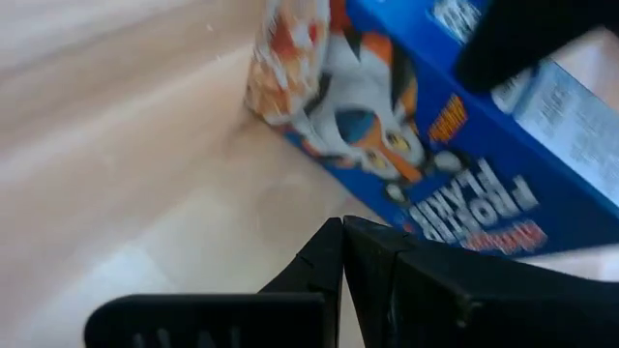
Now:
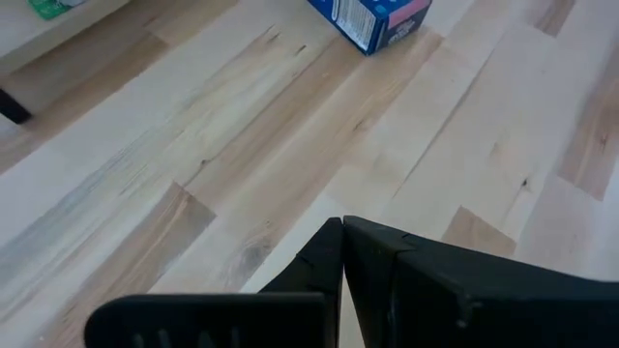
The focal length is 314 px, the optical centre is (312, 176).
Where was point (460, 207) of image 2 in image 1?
hidden
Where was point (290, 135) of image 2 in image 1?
[103, 110]
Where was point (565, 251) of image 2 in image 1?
out of view
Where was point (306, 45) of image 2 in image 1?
out of view
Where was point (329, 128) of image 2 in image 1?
[193, 114]
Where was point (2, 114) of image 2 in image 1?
out of view
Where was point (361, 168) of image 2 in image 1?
[234, 201]
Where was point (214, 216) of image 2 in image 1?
out of view
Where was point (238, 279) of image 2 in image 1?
out of view
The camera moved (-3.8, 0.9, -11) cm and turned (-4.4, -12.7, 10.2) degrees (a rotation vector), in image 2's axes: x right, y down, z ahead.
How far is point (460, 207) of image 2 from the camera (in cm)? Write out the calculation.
In image 1: hidden, so can't triangulate
Depth ≈ 23.0 cm
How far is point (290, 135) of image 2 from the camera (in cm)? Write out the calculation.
In image 1: (103, 110)
Lens distortion: small
Corrected for the turn = (103, 110) rotated by (4.4, 12.7, -10.2) degrees = (180, 122)
Shift in x = 180 − 290 = -110 px
Pixels from centre = 180 − 312 = -132 px
Depth = (focal length × move right − pixels from centre × move ahead) ÷ shift = (314 × (-3.8) − (-132) × (-11)) ÷ (-110) = (-1193.2 − 1452) ÷ (-110) = -2645.2 ÷ (-110) = 24.0 cm
